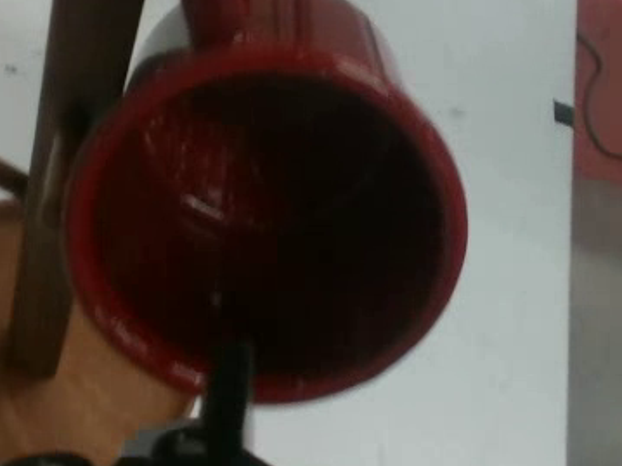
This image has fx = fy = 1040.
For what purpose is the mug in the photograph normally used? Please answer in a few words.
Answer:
Drinking beverages
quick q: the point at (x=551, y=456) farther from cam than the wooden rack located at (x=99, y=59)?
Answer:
Yes.
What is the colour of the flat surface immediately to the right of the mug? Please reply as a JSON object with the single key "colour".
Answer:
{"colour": "white"}
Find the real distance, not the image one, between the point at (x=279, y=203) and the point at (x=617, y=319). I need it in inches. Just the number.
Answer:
43.4
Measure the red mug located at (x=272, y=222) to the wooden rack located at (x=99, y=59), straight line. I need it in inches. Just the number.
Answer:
3.3
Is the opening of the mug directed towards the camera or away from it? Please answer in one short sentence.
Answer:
The opening of the mug is directed towards the camera.
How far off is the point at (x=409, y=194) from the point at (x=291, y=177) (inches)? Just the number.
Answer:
2.3
